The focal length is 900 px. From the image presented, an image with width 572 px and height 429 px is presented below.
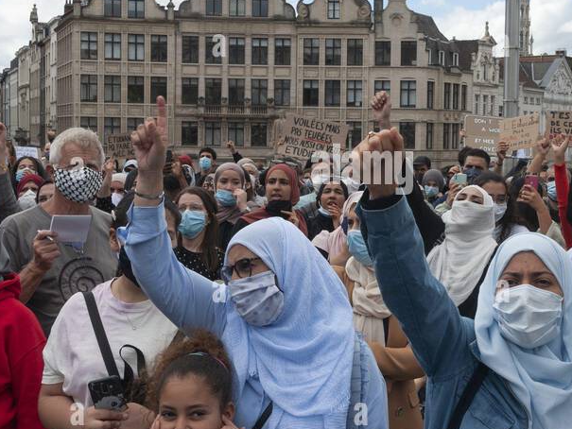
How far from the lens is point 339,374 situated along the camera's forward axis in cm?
296

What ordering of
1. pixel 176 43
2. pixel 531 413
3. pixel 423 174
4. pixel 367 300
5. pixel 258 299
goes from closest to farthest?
pixel 531 413, pixel 258 299, pixel 367 300, pixel 423 174, pixel 176 43

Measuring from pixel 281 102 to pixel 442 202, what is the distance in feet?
175

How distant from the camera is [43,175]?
32.7 ft

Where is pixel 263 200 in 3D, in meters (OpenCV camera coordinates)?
(-0.22, -0.14, 9.20)

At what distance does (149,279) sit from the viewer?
3194 mm

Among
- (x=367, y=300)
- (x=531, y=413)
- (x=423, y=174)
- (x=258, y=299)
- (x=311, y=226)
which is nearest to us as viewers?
(x=531, y=413)

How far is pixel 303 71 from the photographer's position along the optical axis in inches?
2416

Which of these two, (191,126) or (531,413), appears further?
(191,126)

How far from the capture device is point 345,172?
9.88 metres

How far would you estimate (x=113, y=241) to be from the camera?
4796 millimetres

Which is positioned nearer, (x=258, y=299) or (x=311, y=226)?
(x=258, y=299)

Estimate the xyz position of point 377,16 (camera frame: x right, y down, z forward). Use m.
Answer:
(6.31, -13.59, 61.40)

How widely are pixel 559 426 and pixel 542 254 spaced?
0.50 m

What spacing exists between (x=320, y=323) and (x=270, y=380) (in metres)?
0.25

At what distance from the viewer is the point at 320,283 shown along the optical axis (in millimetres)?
3142

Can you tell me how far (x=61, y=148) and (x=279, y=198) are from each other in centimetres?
293

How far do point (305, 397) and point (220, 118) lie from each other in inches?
2321

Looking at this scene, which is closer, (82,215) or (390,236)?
(390,236)

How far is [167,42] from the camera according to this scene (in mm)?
60687

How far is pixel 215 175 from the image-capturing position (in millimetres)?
8958

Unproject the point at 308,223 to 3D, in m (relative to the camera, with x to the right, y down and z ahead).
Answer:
(0.22, 0.09, 8.75)

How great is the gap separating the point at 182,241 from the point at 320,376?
2645mm
